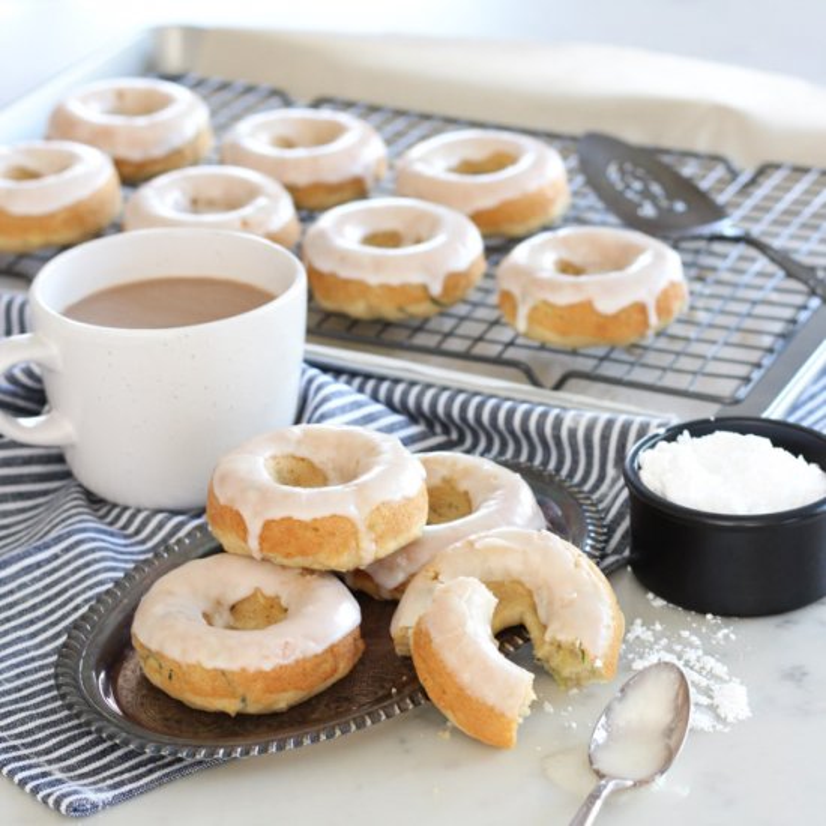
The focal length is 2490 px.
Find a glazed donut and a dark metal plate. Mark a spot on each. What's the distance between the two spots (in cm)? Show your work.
Glazed donut: pixel (247, 636), depth ≈ 86.7 cm
Dark metal plate: pixel (317, 720), depth ≈ 86.3 cm
Difference across the image ≈ 3.8 cm
Depth difference = 86.7 − 86.3 = 0.4 cm
Distance = √(difference across the image² + depth difference²) = √(3.8² + 0.4²) = 3.8 cm
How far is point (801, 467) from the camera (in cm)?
92.8
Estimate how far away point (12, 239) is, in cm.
122.8
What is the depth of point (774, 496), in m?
0.917
